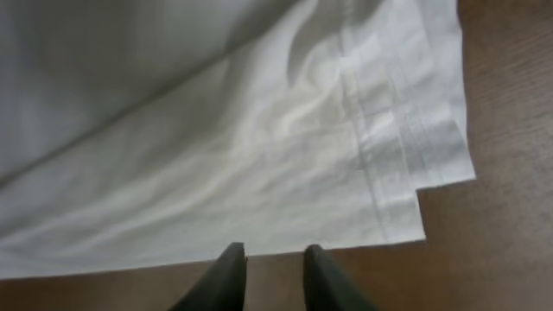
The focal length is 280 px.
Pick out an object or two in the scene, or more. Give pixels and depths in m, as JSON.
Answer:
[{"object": "stitched hem", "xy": [379, 148], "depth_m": 0.147}]

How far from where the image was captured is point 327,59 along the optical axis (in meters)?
0.135

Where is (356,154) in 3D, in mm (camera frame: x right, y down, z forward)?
(44, 0, 151)

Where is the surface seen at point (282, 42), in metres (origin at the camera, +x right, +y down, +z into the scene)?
(0.004, -0.055, 0.137)

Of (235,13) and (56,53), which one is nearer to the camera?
(235,13)

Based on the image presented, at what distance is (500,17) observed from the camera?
0.372ft

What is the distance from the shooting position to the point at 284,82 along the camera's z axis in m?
0.144

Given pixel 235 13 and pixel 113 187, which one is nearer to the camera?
pixel 235 13

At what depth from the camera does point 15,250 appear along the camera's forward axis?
267 millimetres

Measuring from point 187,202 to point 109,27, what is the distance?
0.115 meters

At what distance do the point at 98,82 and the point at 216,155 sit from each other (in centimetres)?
8.5

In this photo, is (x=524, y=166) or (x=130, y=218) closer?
(x=524, y=166)

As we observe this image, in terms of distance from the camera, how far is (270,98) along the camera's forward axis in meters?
0.149

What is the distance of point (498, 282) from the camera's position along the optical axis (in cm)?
16.3

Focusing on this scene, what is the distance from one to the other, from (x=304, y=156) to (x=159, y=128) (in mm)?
91

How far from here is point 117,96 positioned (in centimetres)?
17.1

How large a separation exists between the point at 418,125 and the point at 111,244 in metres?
0.243

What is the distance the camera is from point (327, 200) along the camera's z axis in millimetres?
168
